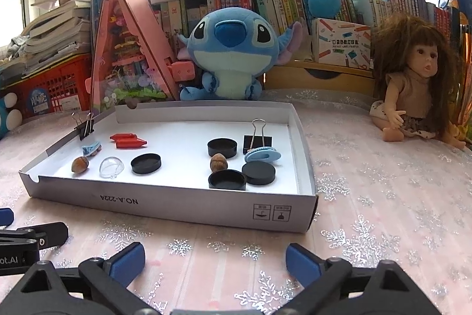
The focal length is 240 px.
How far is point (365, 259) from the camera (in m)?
0.148
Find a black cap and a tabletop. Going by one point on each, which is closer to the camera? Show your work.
Black cap: pixel (146, 163), depth ≈ 25.6 cm
Tabletop: pixel (382, 207), depth ≈ 18.9 cm
Depths: 18.9 < 25.6
Closer to the camera: tabletop
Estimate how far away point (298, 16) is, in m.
0.403
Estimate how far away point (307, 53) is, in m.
0.399
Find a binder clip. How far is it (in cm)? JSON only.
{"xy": [258, 141], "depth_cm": 27.7}
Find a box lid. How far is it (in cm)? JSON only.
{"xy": [187, 207], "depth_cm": 17.8}
